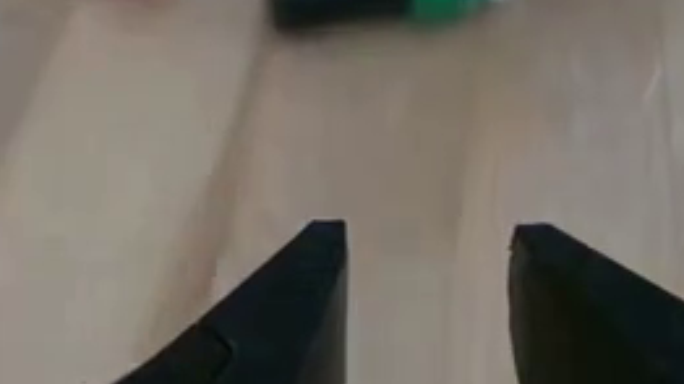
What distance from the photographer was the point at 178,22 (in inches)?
7.77

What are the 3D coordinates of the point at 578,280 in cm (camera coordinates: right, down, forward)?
(2.4, 0.9, 8.6)

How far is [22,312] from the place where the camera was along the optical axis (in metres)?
0.161

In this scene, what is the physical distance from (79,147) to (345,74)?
0.201 feet

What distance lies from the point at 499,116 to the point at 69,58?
0.099 metres

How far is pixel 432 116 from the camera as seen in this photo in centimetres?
19.2

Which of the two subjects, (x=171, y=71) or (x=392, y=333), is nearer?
(x=392, y=333)

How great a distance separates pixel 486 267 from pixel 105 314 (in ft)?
0.249

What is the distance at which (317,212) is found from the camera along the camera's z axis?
0.178 m

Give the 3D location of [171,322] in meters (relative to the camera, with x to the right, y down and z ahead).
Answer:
(-0.032, 0.024, 0.164)

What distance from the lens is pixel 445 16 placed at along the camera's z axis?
0.663 ft

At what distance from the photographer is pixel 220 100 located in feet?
0.618

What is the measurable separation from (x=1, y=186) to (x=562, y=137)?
12.2 centimetres

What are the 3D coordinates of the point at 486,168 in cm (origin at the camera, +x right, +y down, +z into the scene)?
(3.2, -0.6, 18.7)

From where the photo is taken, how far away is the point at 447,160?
18.7 centimetres

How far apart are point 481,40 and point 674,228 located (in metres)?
0.062

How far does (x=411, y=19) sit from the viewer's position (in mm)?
203

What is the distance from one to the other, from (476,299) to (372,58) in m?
0.062

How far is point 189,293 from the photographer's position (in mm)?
167
